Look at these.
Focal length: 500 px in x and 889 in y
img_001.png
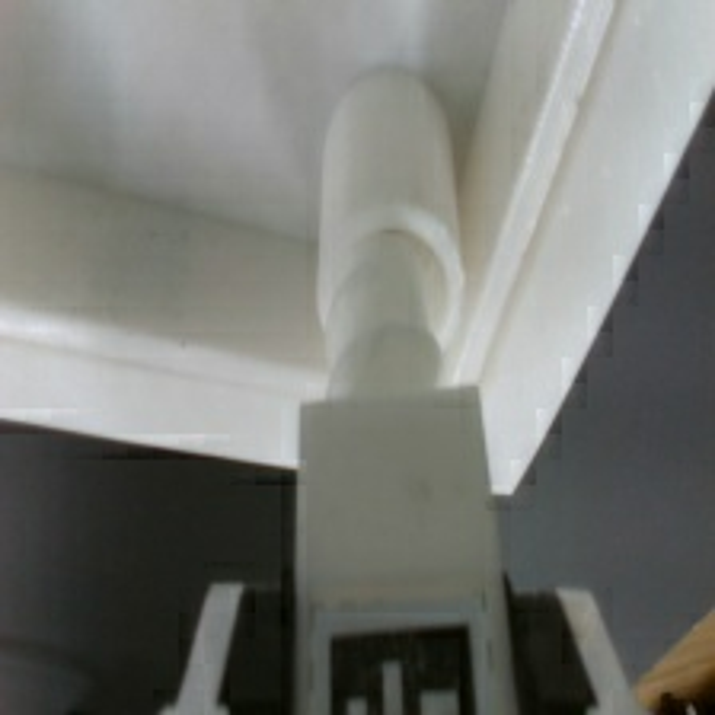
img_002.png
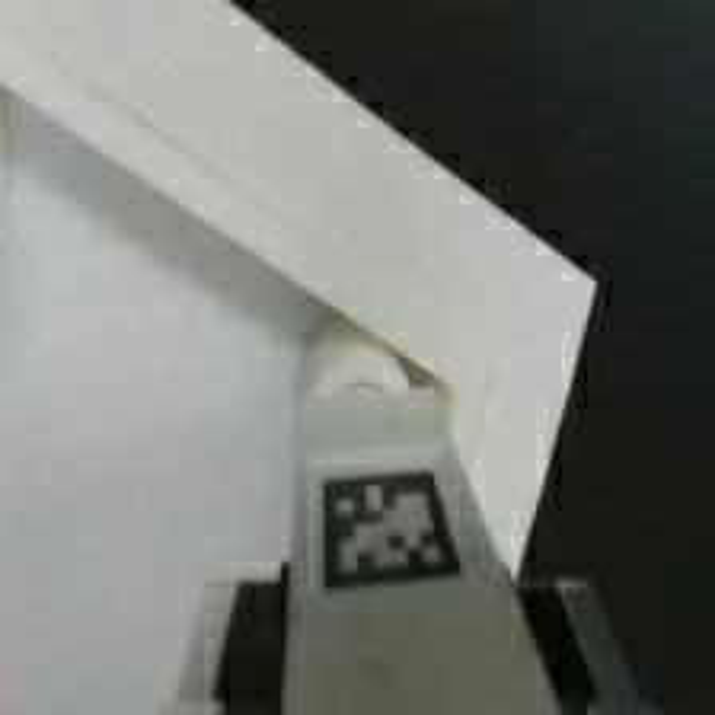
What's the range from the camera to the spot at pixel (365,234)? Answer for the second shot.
4.7in
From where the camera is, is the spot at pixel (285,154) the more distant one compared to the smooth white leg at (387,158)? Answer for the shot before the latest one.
yes
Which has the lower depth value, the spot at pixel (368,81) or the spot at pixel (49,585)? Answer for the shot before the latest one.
the spot at pixel (368,81)
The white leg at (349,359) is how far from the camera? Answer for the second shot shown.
5.0in
